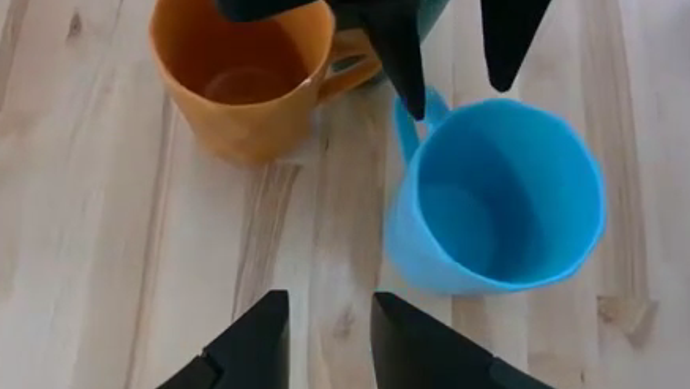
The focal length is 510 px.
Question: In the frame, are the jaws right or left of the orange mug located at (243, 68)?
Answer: right

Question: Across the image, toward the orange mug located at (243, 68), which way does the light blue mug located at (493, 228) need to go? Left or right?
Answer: left

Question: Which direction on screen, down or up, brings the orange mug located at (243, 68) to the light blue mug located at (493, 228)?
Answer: down

